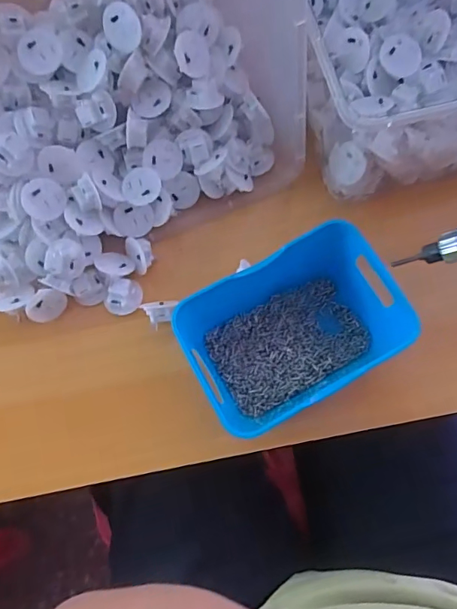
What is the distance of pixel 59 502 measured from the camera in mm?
807

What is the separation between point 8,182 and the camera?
38.0cm

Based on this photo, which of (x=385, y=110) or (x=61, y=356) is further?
(x=61, y=356)

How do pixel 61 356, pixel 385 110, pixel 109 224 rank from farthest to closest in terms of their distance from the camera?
pixel 61 356
pixel 109 224
pixel 385 110

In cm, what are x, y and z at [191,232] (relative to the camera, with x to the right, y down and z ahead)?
(-3.3, -6.5, 41.9)

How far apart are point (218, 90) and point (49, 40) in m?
0.136

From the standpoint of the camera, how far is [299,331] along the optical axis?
379 millimetres

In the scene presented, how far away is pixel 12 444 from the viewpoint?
1.325ft

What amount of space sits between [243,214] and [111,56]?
6.60 inches

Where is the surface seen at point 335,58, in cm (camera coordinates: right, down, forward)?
(9.2, -21.1, 39.5)

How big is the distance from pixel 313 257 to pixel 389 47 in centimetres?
18.0

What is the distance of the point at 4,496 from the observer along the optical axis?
387mm

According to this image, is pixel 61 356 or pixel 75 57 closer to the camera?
pixel 75 57

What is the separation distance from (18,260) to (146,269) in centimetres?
10.9

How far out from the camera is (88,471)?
1.403 feet

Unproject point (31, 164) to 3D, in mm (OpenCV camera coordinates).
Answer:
(-159, -113, 378)

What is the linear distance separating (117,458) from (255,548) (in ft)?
0.508

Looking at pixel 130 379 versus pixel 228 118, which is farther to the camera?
pixel 130 379

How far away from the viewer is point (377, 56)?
373 mm

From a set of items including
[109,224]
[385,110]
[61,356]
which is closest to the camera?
[385,110]

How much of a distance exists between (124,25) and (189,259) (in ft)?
0.625

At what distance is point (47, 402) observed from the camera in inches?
16.77

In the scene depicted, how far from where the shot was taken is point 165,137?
398 mm
